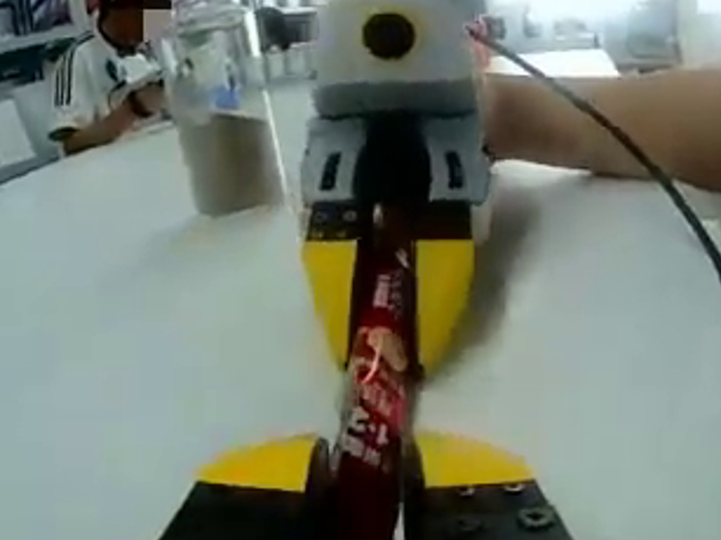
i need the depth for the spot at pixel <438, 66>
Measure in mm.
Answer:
About 205 mm
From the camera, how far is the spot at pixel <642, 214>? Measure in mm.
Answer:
About 237 mm
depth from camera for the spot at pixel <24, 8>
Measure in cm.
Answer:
About 205.2 cm
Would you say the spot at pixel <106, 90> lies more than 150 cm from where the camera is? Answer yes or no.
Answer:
No
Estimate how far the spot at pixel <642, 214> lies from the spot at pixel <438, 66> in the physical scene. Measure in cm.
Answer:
About 13.8 cm
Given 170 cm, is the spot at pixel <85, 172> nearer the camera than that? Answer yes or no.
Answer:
Yes
